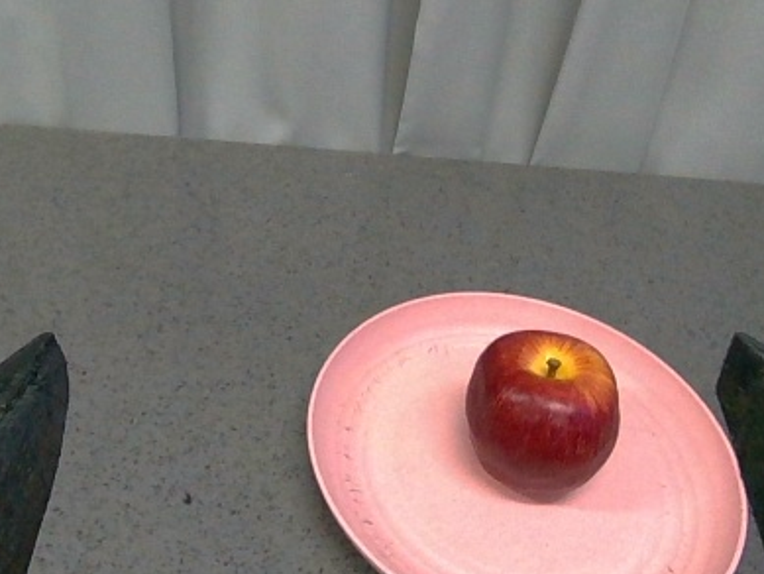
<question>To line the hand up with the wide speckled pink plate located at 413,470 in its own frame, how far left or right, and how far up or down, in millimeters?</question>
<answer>right by 44, then down by 264</answer>
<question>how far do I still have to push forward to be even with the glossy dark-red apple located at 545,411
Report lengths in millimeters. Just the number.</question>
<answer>199</answer>
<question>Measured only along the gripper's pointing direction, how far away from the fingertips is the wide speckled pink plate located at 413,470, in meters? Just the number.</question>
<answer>0.219</answer>
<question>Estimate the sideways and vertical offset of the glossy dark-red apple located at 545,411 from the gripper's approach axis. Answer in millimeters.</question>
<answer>right by 101, then down by 202</answer>
